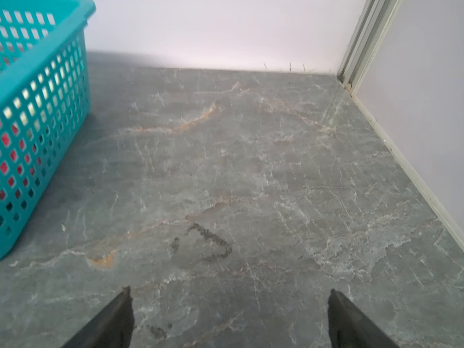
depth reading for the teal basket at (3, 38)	24.6 centimetres
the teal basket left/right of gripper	left
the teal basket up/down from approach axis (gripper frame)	up by 10.1 centimetres
